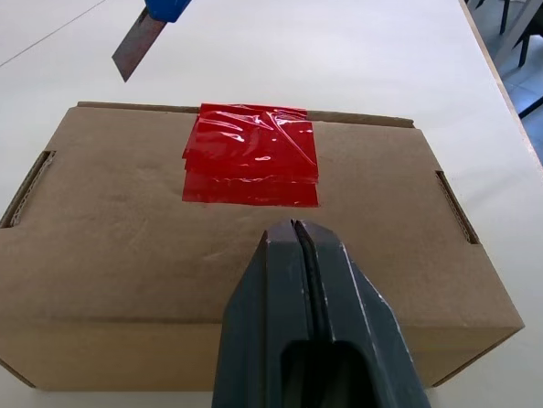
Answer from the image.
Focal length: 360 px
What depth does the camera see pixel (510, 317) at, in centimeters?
9.8 centimetres.
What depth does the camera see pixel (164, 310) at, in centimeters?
8.9 centimetres.
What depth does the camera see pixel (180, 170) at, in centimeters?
12.7 centimetres.
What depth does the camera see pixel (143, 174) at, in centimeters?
12.4 centimetres.
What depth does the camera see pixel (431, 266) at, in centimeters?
10.7 centimetres.
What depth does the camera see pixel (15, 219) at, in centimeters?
10.6 centimetres.
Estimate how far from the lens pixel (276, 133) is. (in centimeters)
14.6 centimetres.
